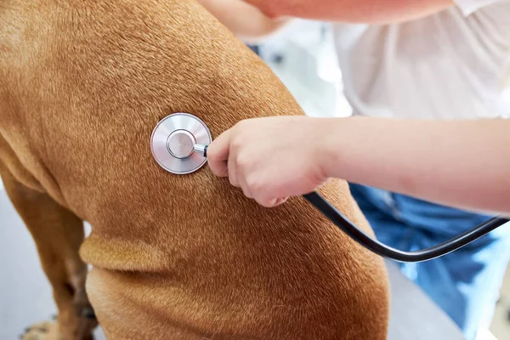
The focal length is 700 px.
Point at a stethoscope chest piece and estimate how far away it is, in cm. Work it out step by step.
Location: (179, 143)
Edge pixels: (172, 172), (187, 113)
Size in pixels = √((187 - 172)² + (172 - 113)²) = 61 px
True size ≈ 4.6 cm
Depth = focal length × true size / size in pixels = 700 × 4.6 / 61 = 52.8 cm
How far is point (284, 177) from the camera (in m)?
0.434
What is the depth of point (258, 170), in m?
0.442
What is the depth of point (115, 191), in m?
0.551
